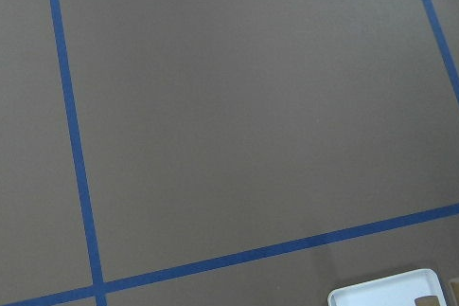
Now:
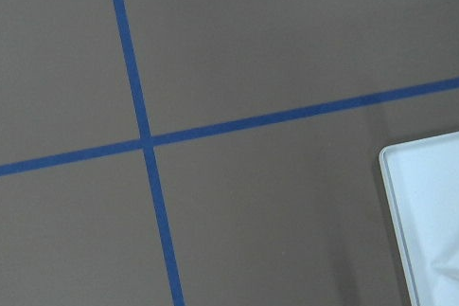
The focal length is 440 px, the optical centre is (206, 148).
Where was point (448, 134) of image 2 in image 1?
[395, 275]
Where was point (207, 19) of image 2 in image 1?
[159, 167]
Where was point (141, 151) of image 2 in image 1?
[93, 298]
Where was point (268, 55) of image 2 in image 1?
[217, 200]
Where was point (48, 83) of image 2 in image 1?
[7, 232]
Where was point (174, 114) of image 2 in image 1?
[126, 259]
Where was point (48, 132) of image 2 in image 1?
[4, 280]
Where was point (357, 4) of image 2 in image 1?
[299, 150]
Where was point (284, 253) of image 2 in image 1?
out of view
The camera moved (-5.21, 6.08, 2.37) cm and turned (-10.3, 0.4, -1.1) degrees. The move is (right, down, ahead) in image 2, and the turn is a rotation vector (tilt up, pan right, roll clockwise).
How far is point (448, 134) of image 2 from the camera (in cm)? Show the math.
In image 1: (395, 275)
Lens distortion: small
With the camera's turn undone = (395, 275) rotated by (10.3, -0.4, 1.1) degrees = (383, 196)
Parallax in x = 383 - 448 = -65 px
Pixels from centre = 383 - 206 = 177 px
Depth = (focal length · move right - pixels from centre · move ahead) / parallax = (440 · (-5.21) - 177 · 2.37) / (-65) = (-2292.4 - 419.49) / (-65) = -2711.89 / (-65) = 41.7 cm
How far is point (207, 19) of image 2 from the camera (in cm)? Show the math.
In image 1: (159, 167)
Lens distortion: small
With the camera's turn undone = (159, 167) rotated by (10.3, -0.4, 1.1) degrees = (156, 87)
Parallax in y = 87 - 19 = 68 px
Pixels from centre = 87 - 148 = -61 px
Depth = (focal length · move down - pixels from centre · move ahead) / parallax = (440 · 6.08 - (-61) · 2.37) / 68 = (2675.2 - (-144.57)) / 68 = 2819.77 / 68 = 41.5 cm
